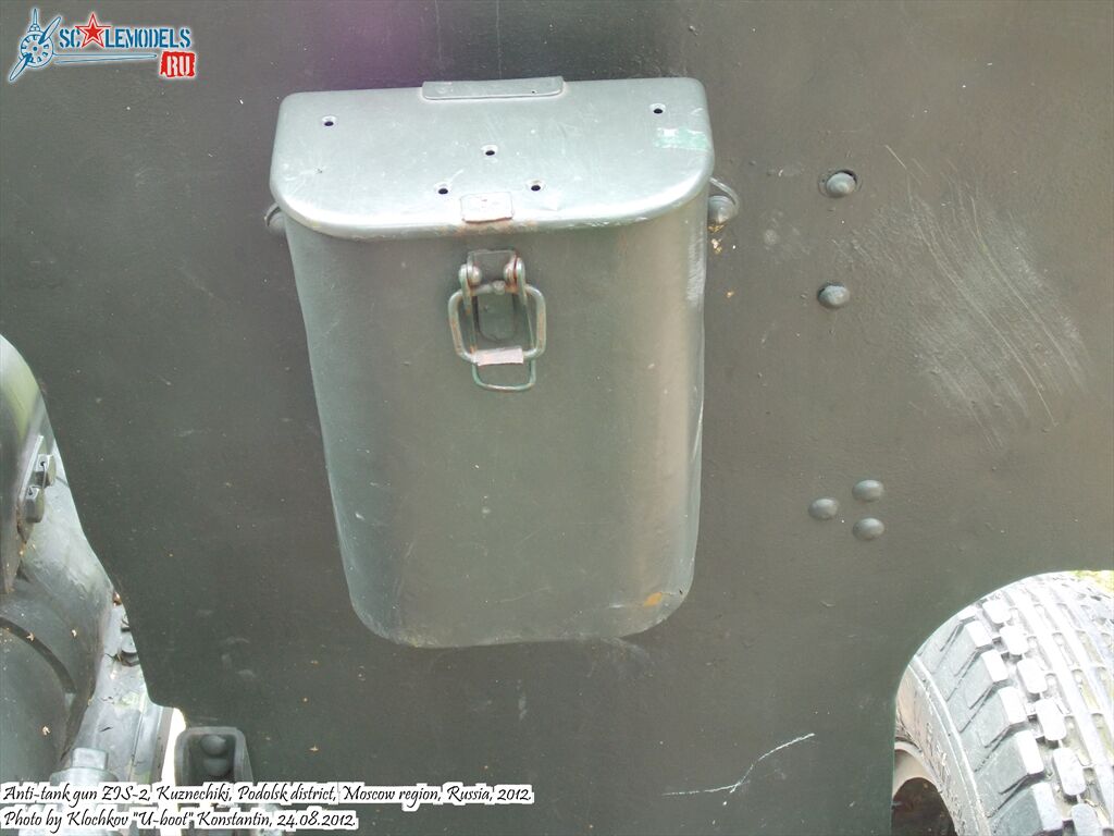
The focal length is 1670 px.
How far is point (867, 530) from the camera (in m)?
1.113
